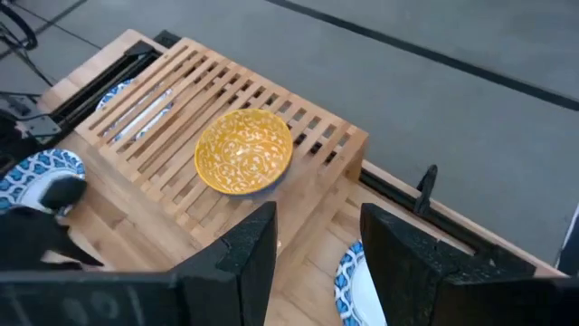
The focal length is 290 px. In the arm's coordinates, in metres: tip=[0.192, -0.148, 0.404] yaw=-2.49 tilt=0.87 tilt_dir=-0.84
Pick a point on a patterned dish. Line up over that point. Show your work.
Patterned dish: at (244, 148)
Going straight down, the gripper lands at: (323, 301)
Error right in the image: about -0.097 m
Error up in the image: about 0.170 m
Image right, in the arm's axes = (cos(yaw), sin(yaw)) = (cos(-2.49), sin(-2.49)) = (-0.795, -0.606)
Image up, in the arm's axes = (-sin(yaw), cos(yaw)) = (0.606, -0.795)
Move = error right * image right + error up * image up = -0.097 * (-0.795, -0.606) + 0.170 * (0.606, -0.795) = (0.180, -0.076) m
New position = tip + move = (0.192, -0.148) + (0.180, -0.076) = (0.372, -0.224) m
Distance to move = sqrt(0.180^2 + (-0.076)^2) = 0.195 m
Lined up to begin with (within 0.02 m)? 0.195 >= 0.02, so no
